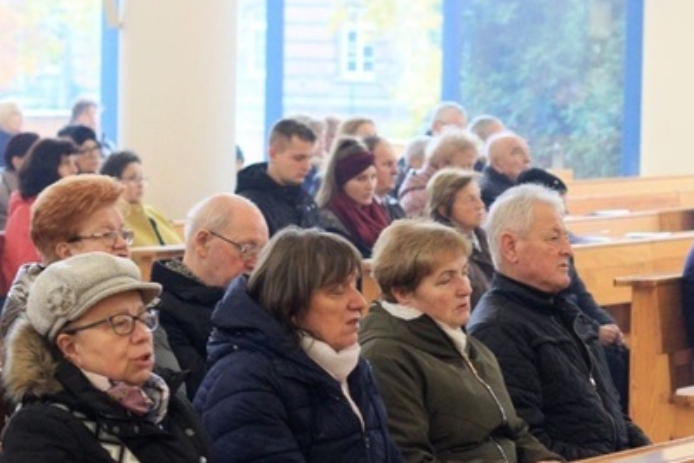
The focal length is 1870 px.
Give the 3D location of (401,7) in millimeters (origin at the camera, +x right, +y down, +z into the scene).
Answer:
(505, -2063, 17333)

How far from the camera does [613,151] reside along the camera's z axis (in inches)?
647

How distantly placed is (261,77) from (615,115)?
3.36m

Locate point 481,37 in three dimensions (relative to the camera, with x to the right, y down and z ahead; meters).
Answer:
(1.21, -1.75, 16.93)

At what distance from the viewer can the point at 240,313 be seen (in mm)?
3853

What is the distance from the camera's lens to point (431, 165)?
8416 millimetres

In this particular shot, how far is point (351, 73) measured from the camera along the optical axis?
17494 mm

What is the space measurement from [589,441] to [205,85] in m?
4.98

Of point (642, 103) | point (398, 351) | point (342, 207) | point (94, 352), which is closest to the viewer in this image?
point (94, 352)

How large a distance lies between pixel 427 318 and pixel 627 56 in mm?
12409

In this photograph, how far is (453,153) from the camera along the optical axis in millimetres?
8291

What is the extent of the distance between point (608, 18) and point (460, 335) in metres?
12.5

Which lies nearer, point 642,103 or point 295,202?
point 295,202

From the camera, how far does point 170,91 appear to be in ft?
30.4

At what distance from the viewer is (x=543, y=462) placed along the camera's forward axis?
434cm

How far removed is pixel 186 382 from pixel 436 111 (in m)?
7.63

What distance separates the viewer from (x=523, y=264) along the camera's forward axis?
4776mm

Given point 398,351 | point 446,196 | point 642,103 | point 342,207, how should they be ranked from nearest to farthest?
point 398,351 → point 446,196 → point 342,207 → point 642,103

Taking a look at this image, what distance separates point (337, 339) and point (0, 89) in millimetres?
15586

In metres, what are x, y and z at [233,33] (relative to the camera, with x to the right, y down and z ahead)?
(-0.57, -0.99, 9.44)

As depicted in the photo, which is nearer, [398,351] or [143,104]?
[398,351]

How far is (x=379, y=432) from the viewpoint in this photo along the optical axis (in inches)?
154

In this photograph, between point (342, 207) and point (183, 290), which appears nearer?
point (183, 290)
